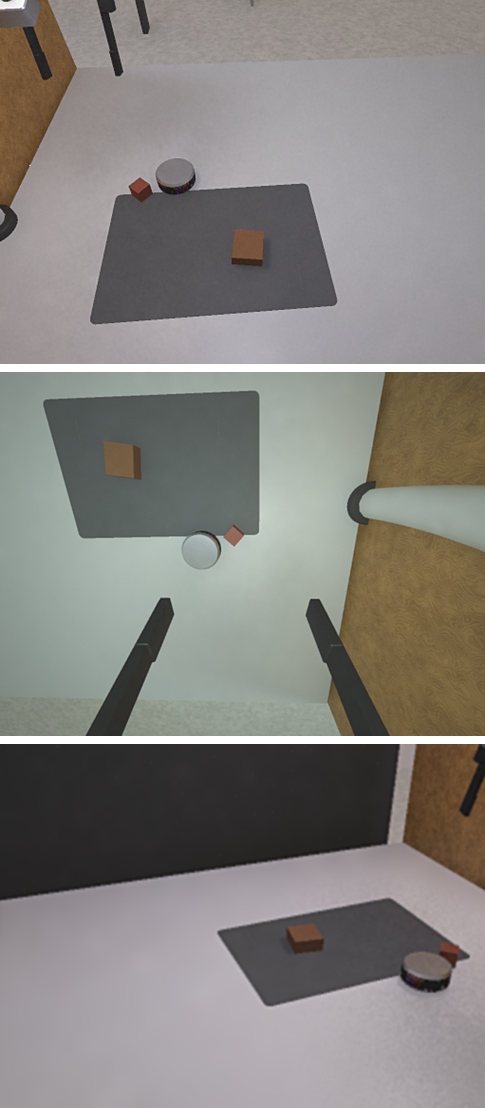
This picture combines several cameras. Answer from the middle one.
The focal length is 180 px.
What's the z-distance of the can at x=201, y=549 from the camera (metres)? Approx. 0.392 m.
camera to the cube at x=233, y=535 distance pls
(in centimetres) Approx. 38.5 cm.
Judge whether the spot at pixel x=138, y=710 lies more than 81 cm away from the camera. Yes.
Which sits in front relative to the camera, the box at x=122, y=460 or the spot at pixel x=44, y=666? The box at x=122, y=460.
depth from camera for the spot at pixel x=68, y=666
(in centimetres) Approx. 53.7 cm.
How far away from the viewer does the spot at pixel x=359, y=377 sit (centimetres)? Approx. 33.2 cm.
